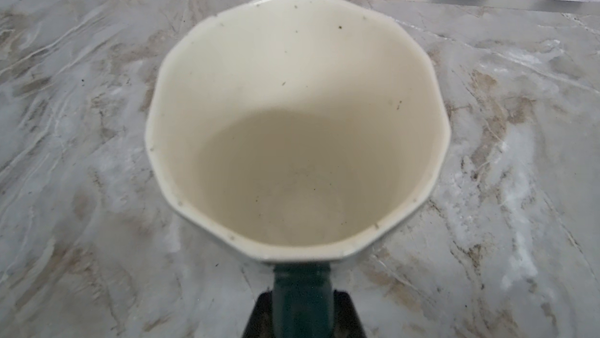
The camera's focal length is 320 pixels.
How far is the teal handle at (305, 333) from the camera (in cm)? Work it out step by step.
Actual size ≈ 1.3 cm
Edges: (274, 334), (332, 333)
Size in pixels = √((332 − 274)² + (334 − 333)²) = 58 px
Distance from the camera = focal length × actual size / size in pixels = 320 × 1.3 / 58 = 7.2 cm
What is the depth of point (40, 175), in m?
0.19
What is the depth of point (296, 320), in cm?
6.9
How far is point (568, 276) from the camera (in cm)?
18.6
